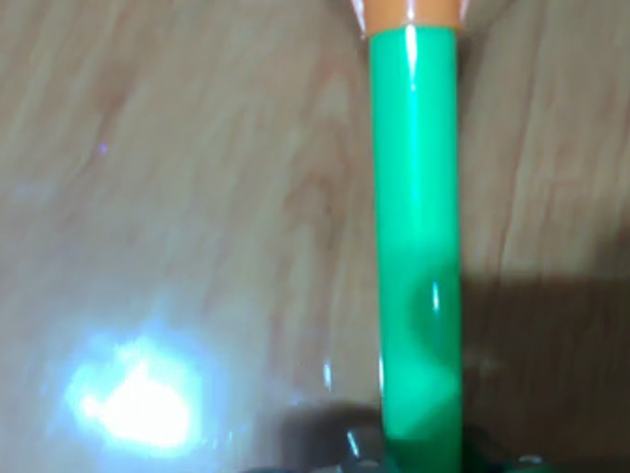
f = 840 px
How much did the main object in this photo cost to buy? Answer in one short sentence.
I can't tell its price from the photo.
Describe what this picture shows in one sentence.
A glossy green shaft with an orange part at its top end is seen against a brown wood-grained surface, with a bright glare at the lower left and dark shadows at the bottom.
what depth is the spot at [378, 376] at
30.1 centimetres
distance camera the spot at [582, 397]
30.5 centimetres
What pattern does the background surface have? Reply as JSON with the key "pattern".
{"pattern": "wood grain"}
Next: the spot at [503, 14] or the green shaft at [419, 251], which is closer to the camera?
the green shaft at [419, 251]
